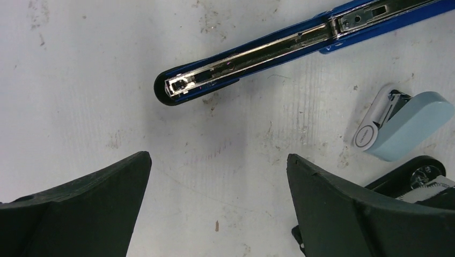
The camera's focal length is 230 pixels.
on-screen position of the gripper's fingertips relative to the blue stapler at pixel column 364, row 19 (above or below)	Below
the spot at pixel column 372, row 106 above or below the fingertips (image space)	Above
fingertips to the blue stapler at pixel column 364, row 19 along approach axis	8.8 centimeters
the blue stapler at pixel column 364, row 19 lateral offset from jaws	Right: 10.4 centimeters
